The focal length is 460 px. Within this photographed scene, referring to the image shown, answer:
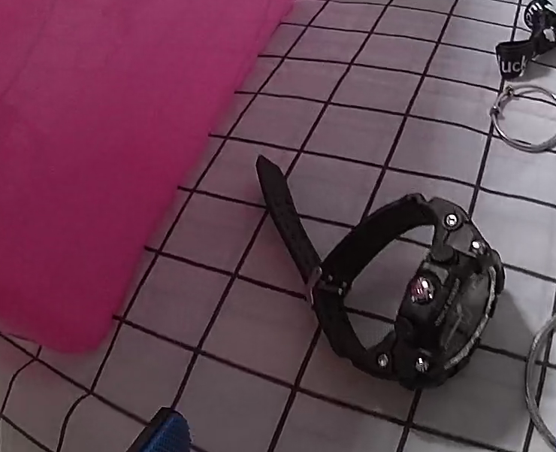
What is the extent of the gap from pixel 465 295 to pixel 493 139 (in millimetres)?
122

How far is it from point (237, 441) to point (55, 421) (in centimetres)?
9.4

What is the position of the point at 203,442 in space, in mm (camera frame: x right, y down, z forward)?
(-33, 85, 169)

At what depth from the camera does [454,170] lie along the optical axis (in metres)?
0.212

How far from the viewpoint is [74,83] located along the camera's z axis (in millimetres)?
151

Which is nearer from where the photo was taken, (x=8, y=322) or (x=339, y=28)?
(x=8, y=322)

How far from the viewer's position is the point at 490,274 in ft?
0.458

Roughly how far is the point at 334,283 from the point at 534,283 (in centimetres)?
8.6

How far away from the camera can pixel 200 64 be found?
0.231 m

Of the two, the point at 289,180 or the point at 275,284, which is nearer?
the point at 275,284

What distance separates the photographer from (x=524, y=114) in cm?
22.4

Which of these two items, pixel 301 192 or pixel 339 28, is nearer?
pixel 301 192

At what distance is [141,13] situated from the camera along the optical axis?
6.76 inches

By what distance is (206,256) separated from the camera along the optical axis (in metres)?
0.220

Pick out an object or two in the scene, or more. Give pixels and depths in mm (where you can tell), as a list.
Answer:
- wristwatch [413,292]: 130 mm
- storage bin [37,102]: 136 mm
- small ring bangle [529,118]

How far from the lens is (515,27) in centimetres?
27.0

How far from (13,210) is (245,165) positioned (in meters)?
0.133

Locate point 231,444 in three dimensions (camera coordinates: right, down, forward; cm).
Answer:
(-2.1, 8.4, 16.6)
